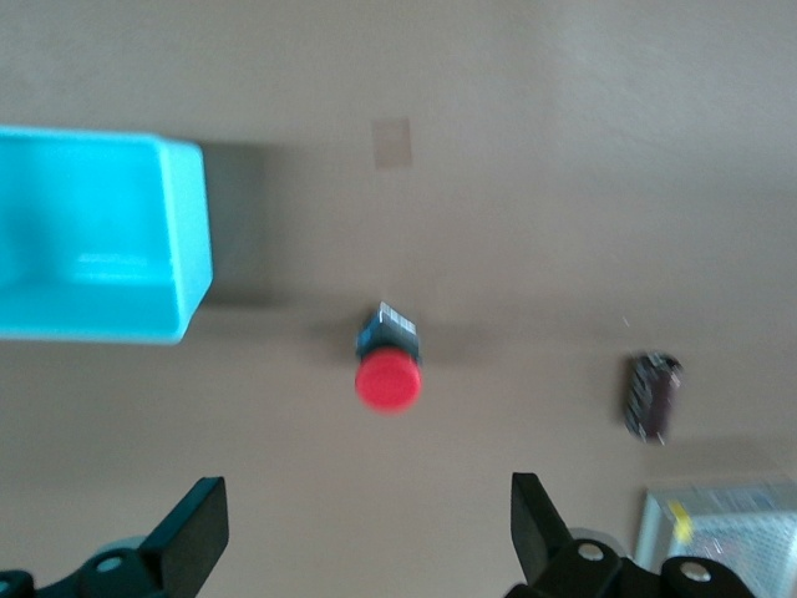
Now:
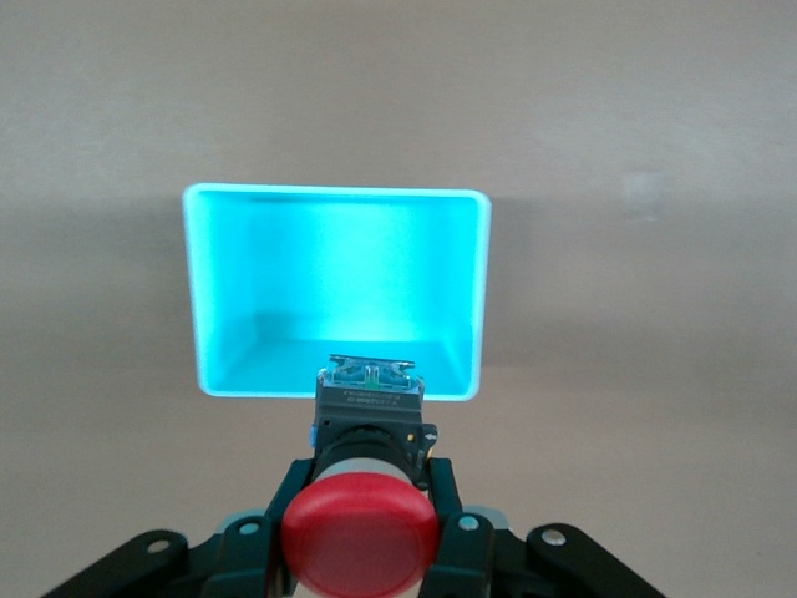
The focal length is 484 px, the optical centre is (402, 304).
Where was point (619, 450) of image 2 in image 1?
hidden
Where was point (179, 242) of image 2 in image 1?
out of view
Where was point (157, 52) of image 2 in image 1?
out of view
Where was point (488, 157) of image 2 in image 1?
[231, 101]
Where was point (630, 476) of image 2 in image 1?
[407, 415]
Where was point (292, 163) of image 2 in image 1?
[27, 101]
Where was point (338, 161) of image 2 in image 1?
[76, 101]
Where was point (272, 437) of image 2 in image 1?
[57, 374]
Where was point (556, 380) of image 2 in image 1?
[324, 324]
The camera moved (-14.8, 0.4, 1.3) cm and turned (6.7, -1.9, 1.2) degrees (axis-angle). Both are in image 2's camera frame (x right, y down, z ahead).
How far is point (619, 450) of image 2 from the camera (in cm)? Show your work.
Match in image 1: hidden, so can't triangulate
Depth by eye ≈ 34.3 cm
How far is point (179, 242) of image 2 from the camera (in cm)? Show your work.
Match in image 1: out of view, so can't triangulate
Depth by eye ≈ 30.2 cm
